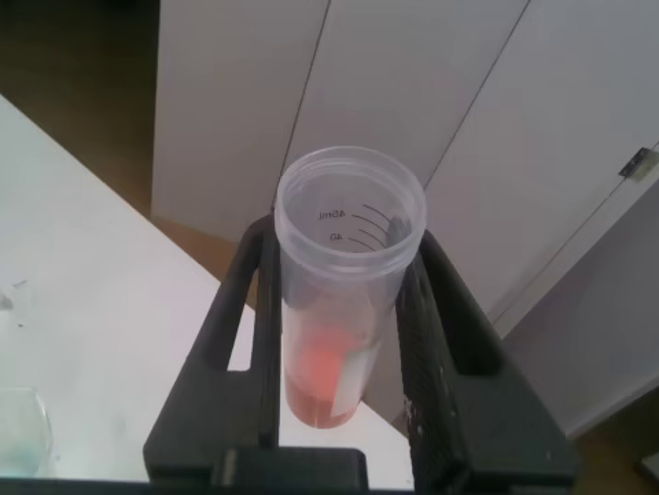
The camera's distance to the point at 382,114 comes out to 106.7 cm.
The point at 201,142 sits 130.6 cm from the camera.
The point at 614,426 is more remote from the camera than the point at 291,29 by 35.5 cm.
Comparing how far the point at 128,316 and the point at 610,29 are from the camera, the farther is the point at 610,29.
